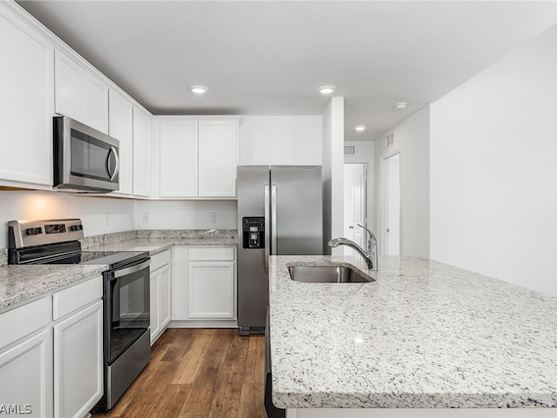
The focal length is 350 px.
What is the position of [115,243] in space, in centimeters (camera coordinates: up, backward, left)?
(-35, -349, 163)

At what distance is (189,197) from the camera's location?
3.90m

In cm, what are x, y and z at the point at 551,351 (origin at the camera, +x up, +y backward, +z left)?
(-31, -77, -60)

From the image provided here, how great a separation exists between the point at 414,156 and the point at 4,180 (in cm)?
395

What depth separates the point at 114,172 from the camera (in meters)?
2.68

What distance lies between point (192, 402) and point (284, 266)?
3.65 feet

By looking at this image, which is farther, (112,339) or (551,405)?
(112,339)

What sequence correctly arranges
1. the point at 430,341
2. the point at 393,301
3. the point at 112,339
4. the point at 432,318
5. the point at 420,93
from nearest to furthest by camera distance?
the point at 430,341 → the point at 432,318 → the point at 393,301 → the point at 112,339 → the point at 420,93

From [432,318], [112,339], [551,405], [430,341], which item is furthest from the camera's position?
[112,339]

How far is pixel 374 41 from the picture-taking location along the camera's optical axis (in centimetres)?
233

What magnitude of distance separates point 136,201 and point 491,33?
147 inches

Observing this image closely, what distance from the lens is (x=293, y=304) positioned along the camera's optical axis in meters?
1.15

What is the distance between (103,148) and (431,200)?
322 cm

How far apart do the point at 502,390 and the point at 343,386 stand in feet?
0.89

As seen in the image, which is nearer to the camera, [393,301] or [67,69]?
[393,301]

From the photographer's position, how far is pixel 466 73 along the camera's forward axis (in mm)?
2888

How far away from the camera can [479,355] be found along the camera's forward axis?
0.75m

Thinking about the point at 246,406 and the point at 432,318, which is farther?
the point at 246,406

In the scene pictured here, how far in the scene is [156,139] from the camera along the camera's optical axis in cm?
385

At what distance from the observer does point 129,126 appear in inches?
127

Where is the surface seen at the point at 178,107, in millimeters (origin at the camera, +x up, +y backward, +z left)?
(1117, -3858, 1096)

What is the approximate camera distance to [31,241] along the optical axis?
2215 mm

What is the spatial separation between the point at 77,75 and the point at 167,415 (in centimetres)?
221
